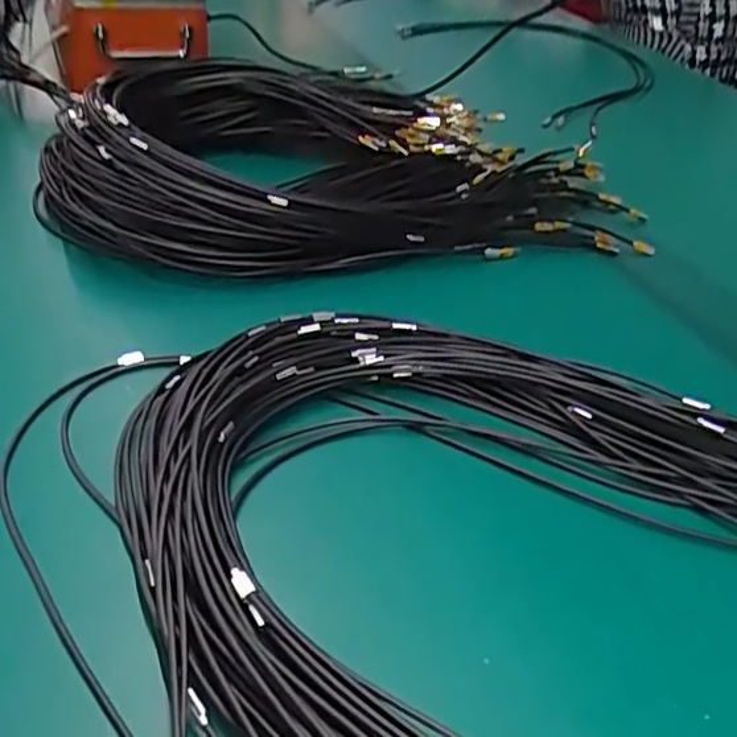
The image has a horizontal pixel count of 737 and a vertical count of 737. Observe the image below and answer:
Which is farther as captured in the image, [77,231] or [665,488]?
[77,231]

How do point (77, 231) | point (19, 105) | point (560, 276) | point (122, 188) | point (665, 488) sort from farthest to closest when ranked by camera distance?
1. point (19, 105)
2. point (560, 276)
3. point (77, 231)
4. point (122, 188)
5. point (665, 488)

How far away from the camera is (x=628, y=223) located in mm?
796

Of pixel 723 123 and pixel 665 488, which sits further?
pixel 723 123

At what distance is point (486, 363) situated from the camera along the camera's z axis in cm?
50.5

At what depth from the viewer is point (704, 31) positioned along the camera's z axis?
1.39 m

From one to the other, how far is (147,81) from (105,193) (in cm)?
19.8

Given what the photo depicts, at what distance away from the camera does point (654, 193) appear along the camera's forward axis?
1596 mm

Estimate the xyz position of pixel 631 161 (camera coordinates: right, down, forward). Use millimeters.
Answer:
(540, -424, 1514)

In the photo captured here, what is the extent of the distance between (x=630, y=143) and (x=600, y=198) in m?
0.81

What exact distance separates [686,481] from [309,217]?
342mm

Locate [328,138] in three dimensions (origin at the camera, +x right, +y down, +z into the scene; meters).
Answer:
(-0.044, -0.249, 0.798)

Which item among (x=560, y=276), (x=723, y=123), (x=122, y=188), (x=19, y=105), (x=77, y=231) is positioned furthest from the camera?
(x=723, y=123)

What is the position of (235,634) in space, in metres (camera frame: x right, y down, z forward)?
(-0.061, 0.122, 0.337)

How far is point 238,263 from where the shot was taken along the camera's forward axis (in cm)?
60.1

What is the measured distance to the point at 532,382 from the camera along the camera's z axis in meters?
0.50

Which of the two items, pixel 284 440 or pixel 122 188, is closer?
pixel 284 440

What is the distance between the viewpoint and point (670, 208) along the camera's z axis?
1633mm

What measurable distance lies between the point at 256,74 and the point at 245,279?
277 millimetres

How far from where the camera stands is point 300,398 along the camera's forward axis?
48.2 centimetres

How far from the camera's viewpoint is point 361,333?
518mm

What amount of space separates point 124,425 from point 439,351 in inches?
8.34

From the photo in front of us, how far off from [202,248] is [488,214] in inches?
11.55
